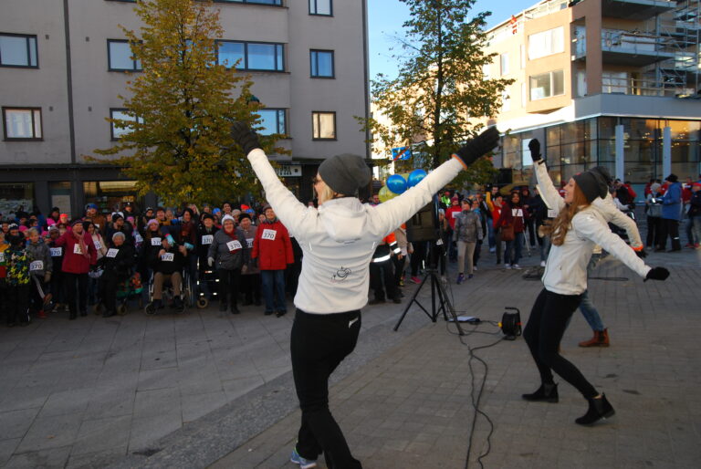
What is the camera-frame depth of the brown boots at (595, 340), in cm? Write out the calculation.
Edges: (579, 343), (609, 342)
Real size parallel to the image plane ≈ 29.9 cm
Size in the image = √((609 − 579)² + (343 − 342)²) = 30 px
Focal length ≈ 530 px
Depth = focal length × real size / size in the image = 530 × 29.9 / 30 = 528.2 cm
